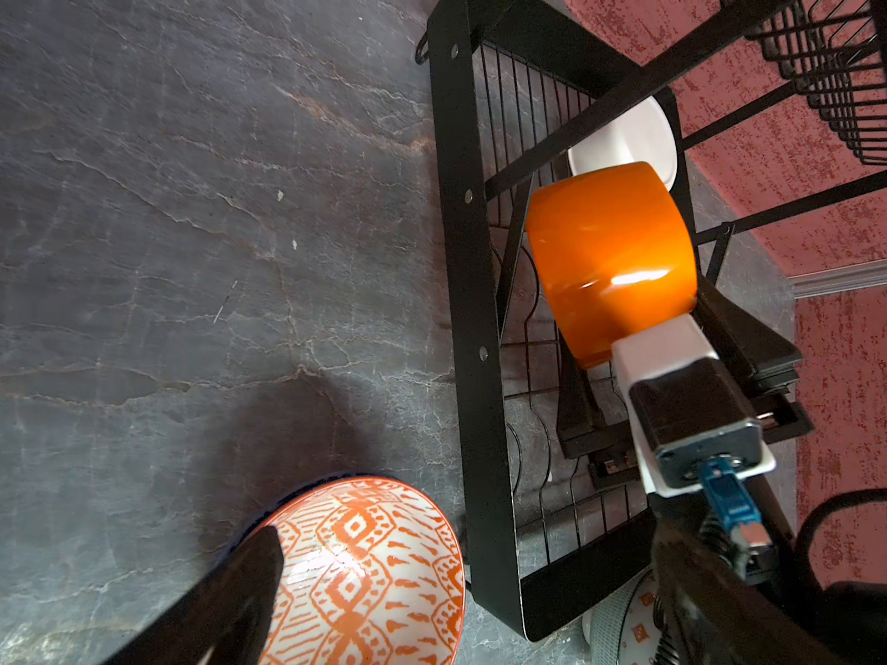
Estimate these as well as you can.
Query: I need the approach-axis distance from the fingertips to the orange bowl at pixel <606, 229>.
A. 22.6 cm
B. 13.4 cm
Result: B
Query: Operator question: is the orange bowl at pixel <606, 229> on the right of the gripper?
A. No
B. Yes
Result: B
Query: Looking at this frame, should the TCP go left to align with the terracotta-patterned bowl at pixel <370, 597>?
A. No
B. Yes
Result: B
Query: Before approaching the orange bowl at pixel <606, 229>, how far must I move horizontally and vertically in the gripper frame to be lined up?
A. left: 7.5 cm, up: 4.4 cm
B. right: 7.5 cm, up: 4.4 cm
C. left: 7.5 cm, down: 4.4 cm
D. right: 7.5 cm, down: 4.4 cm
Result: B
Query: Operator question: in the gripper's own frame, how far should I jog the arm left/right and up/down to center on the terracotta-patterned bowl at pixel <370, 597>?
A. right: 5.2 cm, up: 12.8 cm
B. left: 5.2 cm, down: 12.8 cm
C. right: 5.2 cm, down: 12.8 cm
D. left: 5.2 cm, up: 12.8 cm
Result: B
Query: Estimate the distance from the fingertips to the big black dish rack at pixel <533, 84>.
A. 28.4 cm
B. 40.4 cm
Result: B
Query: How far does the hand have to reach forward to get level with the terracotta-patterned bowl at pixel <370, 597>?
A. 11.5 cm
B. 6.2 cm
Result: B
